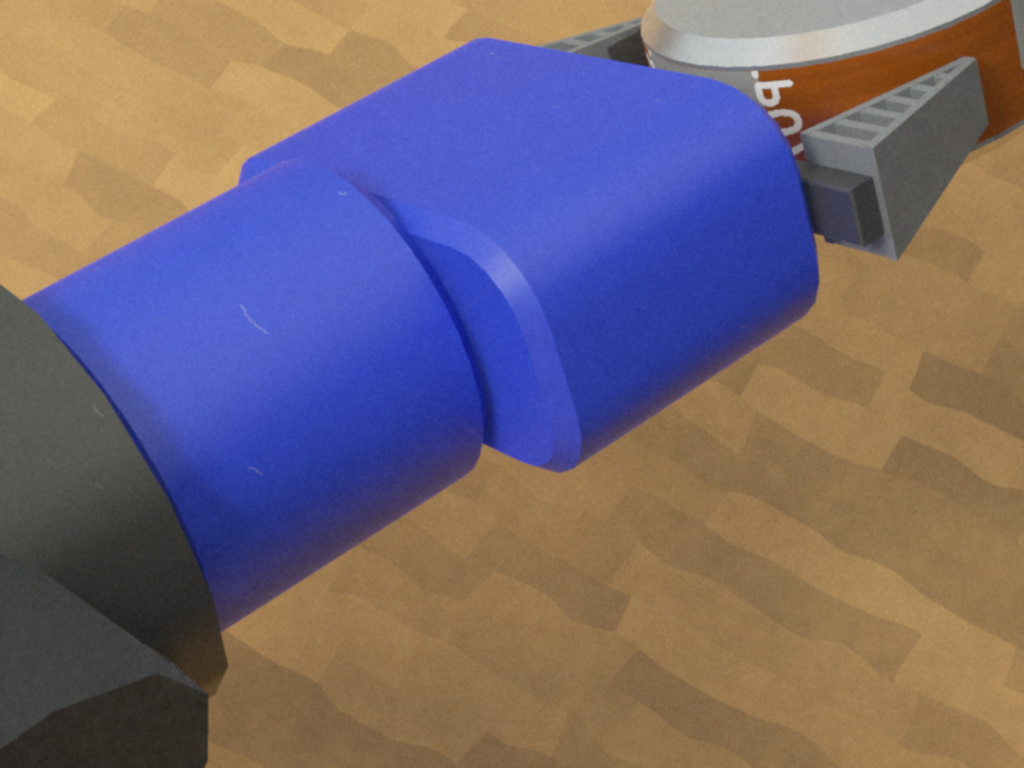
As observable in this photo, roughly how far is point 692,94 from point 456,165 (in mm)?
43

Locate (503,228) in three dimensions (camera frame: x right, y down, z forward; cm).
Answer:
(-0.1, -2.5, 32.9)

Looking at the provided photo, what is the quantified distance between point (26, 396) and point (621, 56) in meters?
0.183

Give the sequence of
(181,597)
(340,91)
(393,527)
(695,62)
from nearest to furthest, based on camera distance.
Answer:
(181,597) → (695,62) → (393,527) → (340,91)

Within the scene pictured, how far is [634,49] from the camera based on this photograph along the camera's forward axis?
442mm

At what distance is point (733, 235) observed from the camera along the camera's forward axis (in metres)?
0.345

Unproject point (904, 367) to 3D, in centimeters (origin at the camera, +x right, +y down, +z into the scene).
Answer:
(10.7, -0.4, 55.1)

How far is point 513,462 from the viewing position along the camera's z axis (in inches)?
21.27

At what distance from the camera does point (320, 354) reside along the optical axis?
0.328 meters

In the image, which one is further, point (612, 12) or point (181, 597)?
point (612, 12)

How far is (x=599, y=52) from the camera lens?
43.8cm

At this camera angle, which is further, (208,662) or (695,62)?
(695,62)

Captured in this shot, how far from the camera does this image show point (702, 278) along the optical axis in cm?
34.3

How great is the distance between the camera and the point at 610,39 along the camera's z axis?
43.9 cm

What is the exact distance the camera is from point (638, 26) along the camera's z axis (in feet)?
1.451

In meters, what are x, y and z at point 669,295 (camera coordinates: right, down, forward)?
(0.026, -0.015, 0.339)

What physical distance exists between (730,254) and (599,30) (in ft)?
0.379

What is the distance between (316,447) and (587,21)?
30.5 cm

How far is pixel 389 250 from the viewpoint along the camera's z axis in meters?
0.337

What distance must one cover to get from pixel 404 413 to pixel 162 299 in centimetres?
4.4

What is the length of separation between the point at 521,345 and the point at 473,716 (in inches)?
7.91

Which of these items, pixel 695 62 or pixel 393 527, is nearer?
pixel 695 62

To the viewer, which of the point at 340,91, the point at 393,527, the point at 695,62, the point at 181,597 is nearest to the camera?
the point at 181,597
